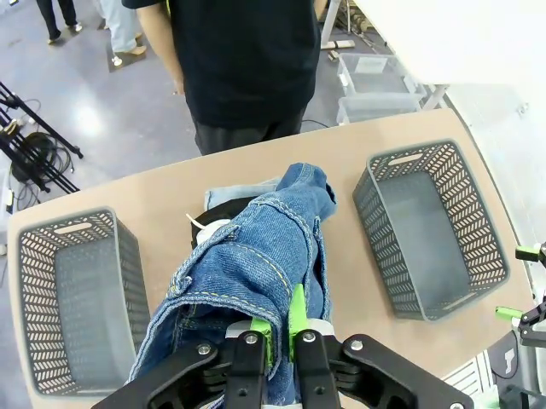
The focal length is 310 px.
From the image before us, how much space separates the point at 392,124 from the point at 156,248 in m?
0.595

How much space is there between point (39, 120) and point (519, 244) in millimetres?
2799

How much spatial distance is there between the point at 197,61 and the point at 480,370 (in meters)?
1.050

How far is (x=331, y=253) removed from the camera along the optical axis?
0.571 metres

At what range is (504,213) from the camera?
0.623 meters

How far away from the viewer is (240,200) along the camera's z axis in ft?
1.690

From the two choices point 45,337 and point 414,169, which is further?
point 414,169

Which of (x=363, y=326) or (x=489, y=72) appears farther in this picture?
(x=489, y=72)

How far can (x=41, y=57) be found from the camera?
1.924m

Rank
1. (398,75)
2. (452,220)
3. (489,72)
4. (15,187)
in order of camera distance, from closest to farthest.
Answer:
(452,220), (489,72), (15,187), (398,75)

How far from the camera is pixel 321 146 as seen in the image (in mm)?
652

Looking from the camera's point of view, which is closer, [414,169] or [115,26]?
[414,169]

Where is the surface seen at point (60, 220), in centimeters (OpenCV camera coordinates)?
(-36.4, 2.5, 44.3)

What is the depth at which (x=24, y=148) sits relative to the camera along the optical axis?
3.310 feet

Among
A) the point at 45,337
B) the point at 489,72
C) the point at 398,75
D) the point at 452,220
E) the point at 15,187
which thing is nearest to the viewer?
the point at 45,337

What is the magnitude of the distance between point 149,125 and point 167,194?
4.198 feet

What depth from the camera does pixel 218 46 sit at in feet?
1.797

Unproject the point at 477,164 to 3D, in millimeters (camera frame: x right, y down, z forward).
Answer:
(530, -105, 667)

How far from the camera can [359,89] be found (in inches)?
73.76

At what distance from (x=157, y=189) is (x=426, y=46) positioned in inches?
36.60

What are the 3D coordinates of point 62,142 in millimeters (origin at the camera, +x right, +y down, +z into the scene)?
(-1116, -336, 1359)

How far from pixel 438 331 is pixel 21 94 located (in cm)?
290.3

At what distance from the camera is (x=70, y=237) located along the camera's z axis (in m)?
0.505
